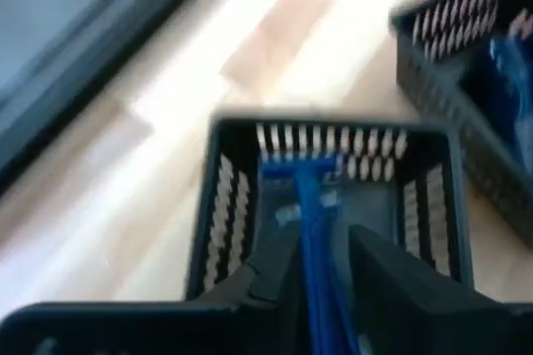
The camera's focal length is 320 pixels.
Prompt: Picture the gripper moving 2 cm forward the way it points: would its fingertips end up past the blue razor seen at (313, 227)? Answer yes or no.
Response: no

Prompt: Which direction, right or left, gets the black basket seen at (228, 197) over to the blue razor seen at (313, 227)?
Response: right

